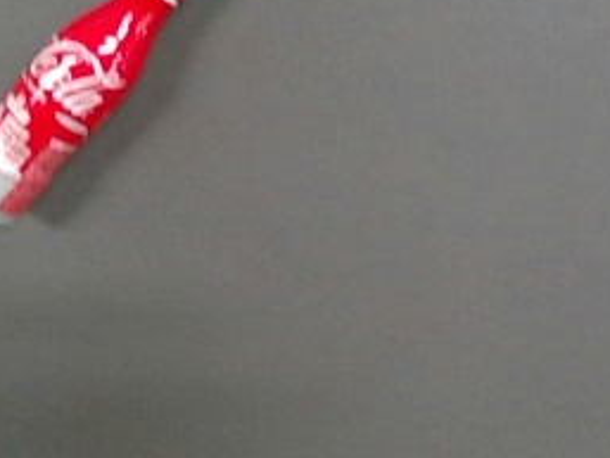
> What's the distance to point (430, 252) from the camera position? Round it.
~0.58 meters.
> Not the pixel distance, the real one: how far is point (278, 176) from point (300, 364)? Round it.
~0.12 meters.
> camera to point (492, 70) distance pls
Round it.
~0.55 meters.
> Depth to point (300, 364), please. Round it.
~0.59 meters.
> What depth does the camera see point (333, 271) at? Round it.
~0.58 meters.
